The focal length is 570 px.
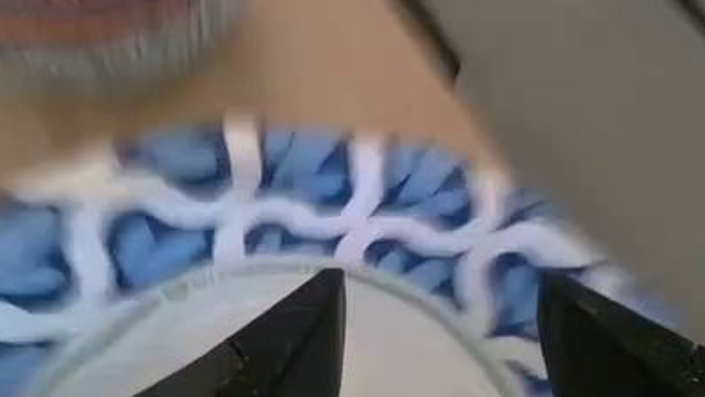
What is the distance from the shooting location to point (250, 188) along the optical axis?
185mm

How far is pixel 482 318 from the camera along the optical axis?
166 millimetres

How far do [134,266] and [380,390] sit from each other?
82mm

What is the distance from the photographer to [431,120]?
0.664 ft

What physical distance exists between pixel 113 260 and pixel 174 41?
75 millimetres

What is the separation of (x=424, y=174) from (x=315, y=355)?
0.375 ft

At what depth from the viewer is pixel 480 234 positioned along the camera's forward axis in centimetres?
17.8

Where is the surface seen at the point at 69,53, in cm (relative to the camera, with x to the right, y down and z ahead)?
(-8.8, -4.5, 18.1)

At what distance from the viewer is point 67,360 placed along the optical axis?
16.1 cm

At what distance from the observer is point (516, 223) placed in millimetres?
180

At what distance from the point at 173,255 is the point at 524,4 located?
5.085ft

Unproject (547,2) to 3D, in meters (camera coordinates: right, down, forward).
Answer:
(0.537, -0.540, 1.531)

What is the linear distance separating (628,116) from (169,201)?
140.6cm

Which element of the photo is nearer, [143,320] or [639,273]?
[143,320]

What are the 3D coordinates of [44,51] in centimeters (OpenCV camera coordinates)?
(-9.4, -4.5, 17.9)

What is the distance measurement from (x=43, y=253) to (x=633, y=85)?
150.8 cm

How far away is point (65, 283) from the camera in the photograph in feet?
0.560

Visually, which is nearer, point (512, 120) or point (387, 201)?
point (387, 201)

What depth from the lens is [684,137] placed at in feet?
4.379

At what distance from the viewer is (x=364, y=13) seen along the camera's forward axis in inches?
8.89

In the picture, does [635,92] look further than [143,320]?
Yes
